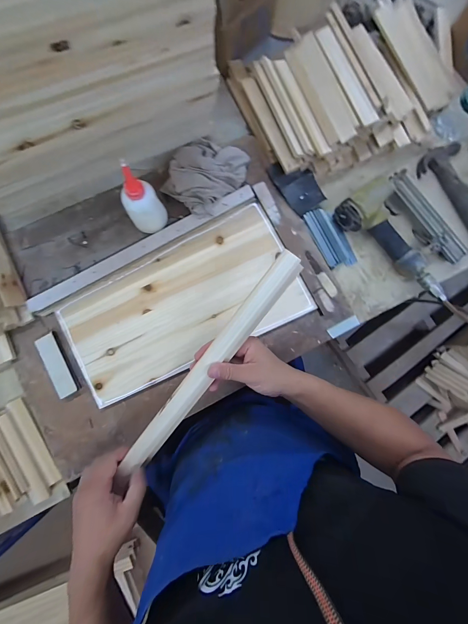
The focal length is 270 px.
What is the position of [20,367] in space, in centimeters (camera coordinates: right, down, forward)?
(-37.7, 9.8, 47.2)

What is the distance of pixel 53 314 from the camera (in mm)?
481

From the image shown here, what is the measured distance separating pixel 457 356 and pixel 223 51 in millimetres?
1269

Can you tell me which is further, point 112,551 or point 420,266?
point 420,266

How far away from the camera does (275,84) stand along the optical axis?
0.504 meters

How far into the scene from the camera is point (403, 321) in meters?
1.137

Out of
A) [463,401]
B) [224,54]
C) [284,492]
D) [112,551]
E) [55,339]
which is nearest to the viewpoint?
[284,492]

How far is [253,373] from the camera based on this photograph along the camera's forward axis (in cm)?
38.3

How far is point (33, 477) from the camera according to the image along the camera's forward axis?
17.54 inches

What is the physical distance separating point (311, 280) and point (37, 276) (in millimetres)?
505

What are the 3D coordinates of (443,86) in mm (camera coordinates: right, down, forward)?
(434, -467, 553)

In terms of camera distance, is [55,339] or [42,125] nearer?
[42,125]

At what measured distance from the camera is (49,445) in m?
0.455

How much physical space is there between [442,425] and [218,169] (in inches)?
51.24

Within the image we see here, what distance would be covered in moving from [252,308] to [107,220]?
0.346 meters

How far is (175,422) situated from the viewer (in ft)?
1.308

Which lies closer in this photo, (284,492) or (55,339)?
(284,492)

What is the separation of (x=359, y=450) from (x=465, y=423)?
1.037 m

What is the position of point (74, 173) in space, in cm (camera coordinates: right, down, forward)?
(-29.3, -25.4, 49.1)

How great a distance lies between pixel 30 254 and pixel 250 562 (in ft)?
1.888

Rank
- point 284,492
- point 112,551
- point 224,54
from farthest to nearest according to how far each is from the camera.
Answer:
point 224,54
point 112,551
point 284,492

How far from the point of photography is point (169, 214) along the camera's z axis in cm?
52.0

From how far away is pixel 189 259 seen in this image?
0.506 m
